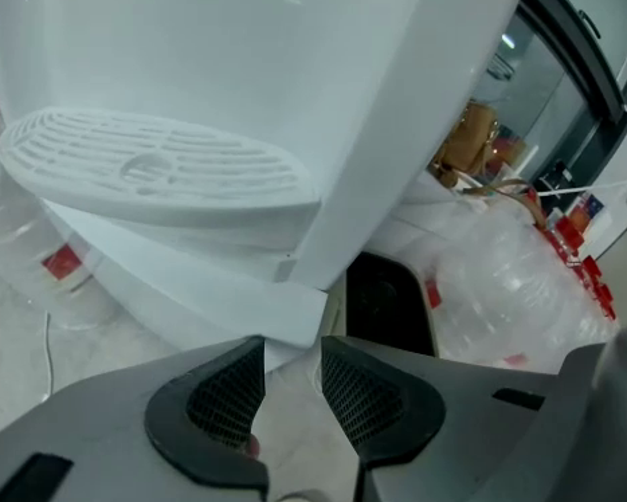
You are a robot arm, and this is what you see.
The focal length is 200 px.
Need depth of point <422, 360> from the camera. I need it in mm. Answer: 66 millimetres
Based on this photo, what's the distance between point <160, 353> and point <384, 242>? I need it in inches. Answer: 22 inches
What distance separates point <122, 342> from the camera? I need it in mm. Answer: 309 millimetres
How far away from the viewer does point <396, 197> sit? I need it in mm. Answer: 70 millimetres
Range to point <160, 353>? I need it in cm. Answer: 32 centimetres
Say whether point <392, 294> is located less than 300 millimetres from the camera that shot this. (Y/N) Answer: N
